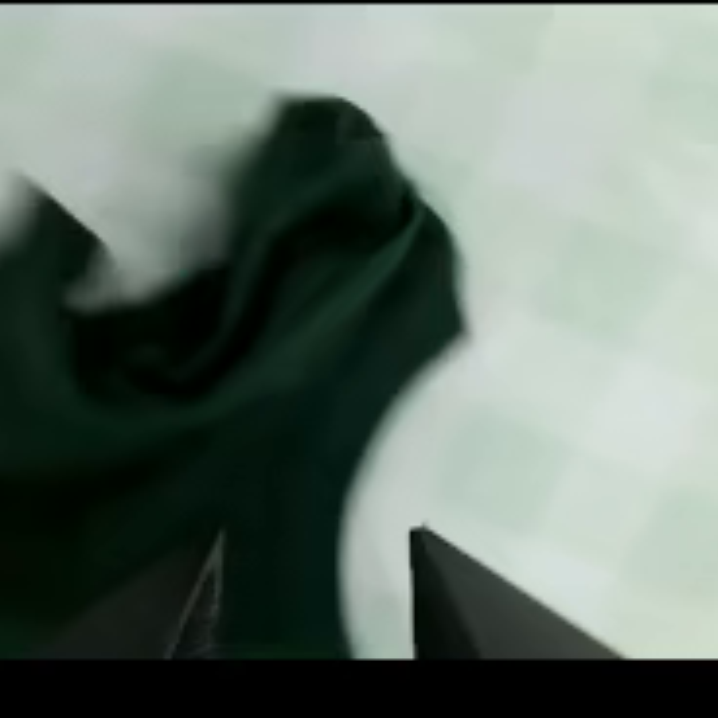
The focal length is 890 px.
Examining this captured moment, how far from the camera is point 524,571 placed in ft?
1.106

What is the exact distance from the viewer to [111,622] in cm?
14.0

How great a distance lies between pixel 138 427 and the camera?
29.7 centimetres

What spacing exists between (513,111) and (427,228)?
1.99 inches

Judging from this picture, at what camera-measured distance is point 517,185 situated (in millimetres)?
322

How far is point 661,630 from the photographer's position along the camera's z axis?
342 mm

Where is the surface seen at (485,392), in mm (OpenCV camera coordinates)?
(46, 12, 329)

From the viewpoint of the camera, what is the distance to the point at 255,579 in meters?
0.319

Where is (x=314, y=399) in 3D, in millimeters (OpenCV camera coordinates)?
(-16, 14, 314)

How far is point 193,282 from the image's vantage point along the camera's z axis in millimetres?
306

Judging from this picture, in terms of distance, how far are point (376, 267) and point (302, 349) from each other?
1.52 inches

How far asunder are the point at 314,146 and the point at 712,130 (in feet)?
0.461

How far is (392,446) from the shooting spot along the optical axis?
1.081 feet

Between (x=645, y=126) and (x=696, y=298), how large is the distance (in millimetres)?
64

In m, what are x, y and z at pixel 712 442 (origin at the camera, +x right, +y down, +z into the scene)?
(0.130, 0.031, 0.337)

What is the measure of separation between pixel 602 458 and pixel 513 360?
0.050 metres

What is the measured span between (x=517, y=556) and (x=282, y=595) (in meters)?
0.088

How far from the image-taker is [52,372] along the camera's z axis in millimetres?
291
